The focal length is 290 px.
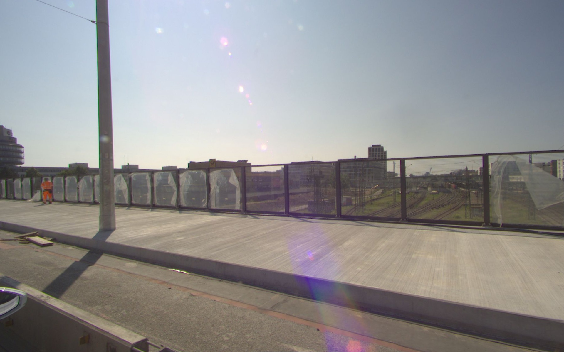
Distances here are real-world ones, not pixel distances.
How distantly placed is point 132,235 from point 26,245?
267cm

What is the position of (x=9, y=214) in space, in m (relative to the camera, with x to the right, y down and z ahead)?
(-12.27, 1.44, 12.98)

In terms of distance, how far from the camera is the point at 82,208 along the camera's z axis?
14.7 m

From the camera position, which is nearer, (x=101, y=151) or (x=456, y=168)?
(x=456, y=168)

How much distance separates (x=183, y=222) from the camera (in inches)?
371

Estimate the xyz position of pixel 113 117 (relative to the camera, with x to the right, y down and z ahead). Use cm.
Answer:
(-513, -187, 875)

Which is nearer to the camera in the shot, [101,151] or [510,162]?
[510,162]

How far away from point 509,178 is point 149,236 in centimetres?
921

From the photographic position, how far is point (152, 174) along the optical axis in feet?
48.2

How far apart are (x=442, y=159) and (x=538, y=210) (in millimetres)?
2370

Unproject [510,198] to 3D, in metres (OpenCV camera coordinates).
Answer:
(5.71, 0.42, 7.23)

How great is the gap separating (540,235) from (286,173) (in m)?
7.04

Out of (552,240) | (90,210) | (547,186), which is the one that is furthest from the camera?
(90,210)

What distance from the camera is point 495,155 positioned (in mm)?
7345

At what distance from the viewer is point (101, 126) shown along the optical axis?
333 inches

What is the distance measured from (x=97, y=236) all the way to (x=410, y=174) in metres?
8.79

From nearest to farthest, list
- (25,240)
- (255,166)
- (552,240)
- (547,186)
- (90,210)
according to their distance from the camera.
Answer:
(552,240)
(547,186)
(25,240)
(255,166)
(90,210)

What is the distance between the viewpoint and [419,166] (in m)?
8.24

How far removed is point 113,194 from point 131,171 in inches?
316

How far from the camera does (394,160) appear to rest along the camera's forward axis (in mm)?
8643

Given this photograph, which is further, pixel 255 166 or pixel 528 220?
pixel 255 166

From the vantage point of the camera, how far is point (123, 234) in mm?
7701

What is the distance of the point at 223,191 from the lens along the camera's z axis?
1223 cm
